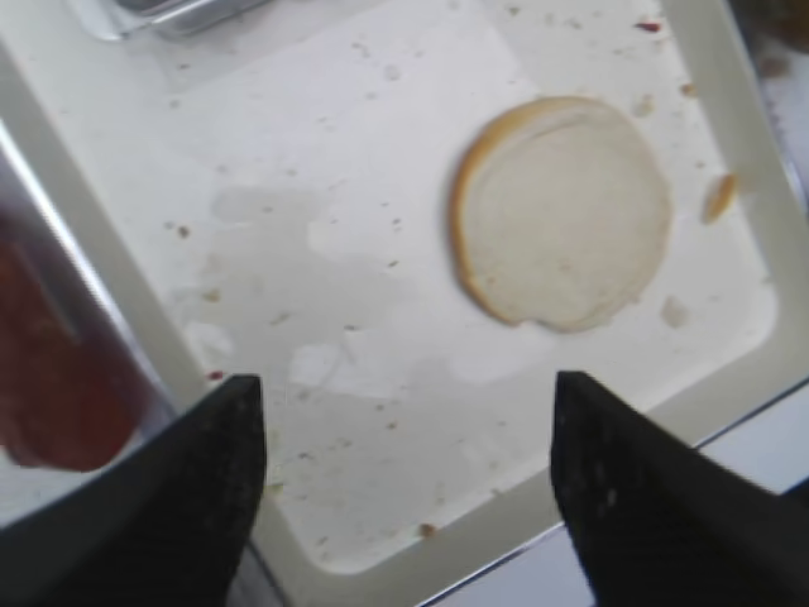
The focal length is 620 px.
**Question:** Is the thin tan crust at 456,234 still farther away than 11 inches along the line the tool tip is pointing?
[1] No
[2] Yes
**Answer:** 1

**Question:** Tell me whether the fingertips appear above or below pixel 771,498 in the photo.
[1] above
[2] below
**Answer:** 1

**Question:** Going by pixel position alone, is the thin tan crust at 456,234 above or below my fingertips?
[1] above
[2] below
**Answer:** 1

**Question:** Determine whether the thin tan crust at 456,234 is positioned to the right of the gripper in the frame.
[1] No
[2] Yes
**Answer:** 2

